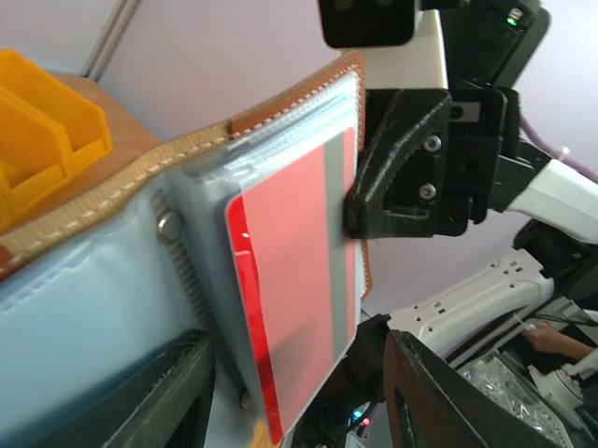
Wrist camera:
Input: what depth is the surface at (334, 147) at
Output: 3.7 inches
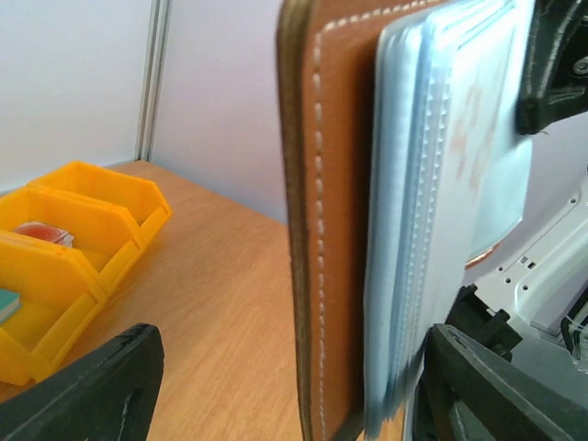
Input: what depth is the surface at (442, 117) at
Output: 2.4 inches
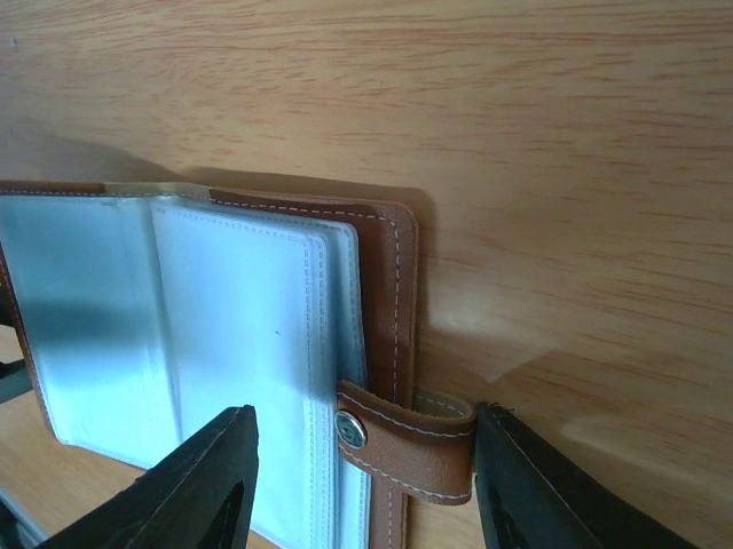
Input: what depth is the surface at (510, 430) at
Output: 3.1 inches
